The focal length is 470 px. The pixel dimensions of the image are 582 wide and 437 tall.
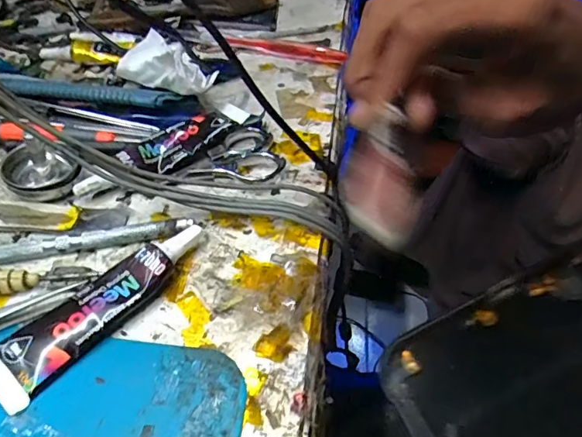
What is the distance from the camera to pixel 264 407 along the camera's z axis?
18.5cm

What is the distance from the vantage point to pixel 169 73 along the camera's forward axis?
301 mm

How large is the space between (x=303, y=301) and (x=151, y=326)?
7.0 cm

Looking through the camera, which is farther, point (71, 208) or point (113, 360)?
point (71, 208)

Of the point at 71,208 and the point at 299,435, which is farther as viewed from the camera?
the point at 71,208

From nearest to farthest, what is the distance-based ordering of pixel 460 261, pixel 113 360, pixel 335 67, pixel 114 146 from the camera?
pixel 113 360 < pixel 114 146 < pixel 335 67 < pixel 460 261

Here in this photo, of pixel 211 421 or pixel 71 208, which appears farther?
pixel 71 208

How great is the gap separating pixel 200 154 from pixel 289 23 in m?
0.21

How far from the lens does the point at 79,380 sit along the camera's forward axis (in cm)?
19.1

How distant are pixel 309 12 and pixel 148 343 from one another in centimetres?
36.2

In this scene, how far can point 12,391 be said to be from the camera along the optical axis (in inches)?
7.23

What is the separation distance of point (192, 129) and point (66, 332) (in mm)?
145

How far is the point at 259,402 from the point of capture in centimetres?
18.6

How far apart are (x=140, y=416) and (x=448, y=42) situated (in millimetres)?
183

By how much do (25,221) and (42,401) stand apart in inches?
4.21

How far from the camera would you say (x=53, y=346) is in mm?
192

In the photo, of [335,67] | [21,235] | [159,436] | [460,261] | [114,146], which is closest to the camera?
[159,436]

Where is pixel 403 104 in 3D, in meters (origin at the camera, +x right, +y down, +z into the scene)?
(0.044, -0.044, 0.185)

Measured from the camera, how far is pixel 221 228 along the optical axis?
0.25m

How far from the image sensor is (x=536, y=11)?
171 mm

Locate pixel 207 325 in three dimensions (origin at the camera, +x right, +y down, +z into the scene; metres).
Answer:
(-0.038, 0.048, 0.211)

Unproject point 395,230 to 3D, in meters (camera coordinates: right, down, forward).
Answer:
(0.026, 0.003, 0.118)

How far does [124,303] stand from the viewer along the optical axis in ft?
0.68
